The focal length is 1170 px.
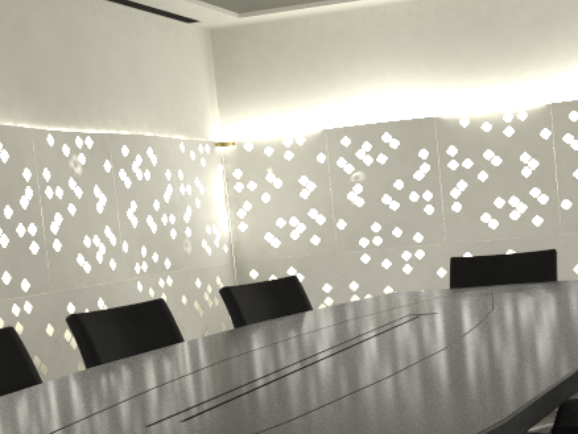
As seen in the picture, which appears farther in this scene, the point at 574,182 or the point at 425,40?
the point at 425,40

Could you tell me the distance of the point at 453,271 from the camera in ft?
14.6

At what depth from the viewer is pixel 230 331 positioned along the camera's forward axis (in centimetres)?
337

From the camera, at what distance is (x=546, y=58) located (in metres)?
5.93

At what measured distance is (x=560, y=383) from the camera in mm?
1878

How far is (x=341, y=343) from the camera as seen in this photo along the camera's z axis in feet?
9.10

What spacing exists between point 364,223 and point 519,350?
3.86 metres

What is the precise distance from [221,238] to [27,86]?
66.2 inches

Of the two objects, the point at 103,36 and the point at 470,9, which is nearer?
the point at 103,36

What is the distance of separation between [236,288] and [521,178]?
2322 millimetres

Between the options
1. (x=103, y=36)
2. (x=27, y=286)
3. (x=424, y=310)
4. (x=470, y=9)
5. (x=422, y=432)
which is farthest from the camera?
(x=470, y=9)

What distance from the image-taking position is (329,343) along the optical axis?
279 cm

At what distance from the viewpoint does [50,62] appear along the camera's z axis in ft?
16.6

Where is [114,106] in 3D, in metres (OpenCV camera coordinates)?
(-0.79, -0.50, 5.52)

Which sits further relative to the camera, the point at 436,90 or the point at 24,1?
the point at 436,90

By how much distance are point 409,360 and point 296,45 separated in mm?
4263

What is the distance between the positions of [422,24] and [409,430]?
15.7 feet

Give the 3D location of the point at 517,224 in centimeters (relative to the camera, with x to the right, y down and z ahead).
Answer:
(115, 4, 584)

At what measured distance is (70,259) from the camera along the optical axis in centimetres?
490

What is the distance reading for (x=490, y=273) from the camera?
14.5 ft

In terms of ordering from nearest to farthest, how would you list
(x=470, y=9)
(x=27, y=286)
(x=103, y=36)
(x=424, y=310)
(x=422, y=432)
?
(x=422, y=432)
(x=424, y=310)
(x=27, y=286)
(x=103, y=36)
(x=470, y=9)

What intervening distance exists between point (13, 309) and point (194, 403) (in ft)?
8.90

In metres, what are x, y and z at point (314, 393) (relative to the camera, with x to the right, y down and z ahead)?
(0.04, 0.31, 2.02)
